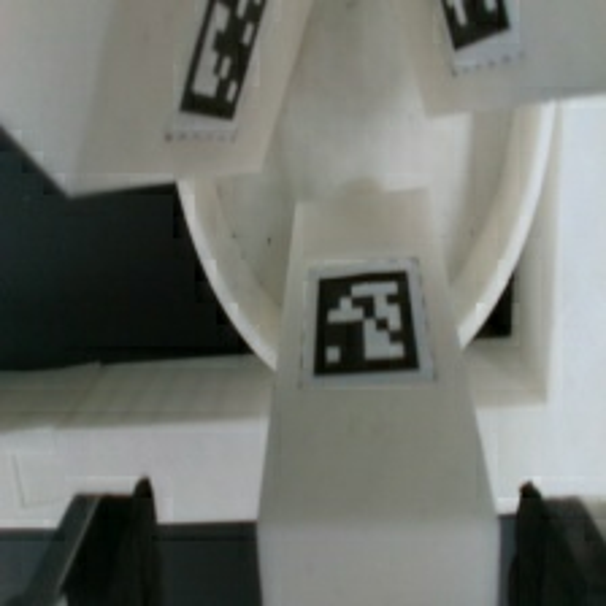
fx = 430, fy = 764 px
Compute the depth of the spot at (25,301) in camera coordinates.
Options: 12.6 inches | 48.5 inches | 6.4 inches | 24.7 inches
6.4 inches
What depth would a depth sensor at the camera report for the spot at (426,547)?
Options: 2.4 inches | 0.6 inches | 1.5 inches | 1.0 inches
2.4 inches
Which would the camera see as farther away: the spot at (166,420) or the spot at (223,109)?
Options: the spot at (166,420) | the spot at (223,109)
the spot at (166,420)
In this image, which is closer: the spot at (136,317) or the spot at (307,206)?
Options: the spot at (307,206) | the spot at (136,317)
the spot at (307,206)
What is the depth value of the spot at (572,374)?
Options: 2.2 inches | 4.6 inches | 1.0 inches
4.6 inches
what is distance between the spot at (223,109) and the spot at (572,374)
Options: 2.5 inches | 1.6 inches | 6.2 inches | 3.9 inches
3.9 inches
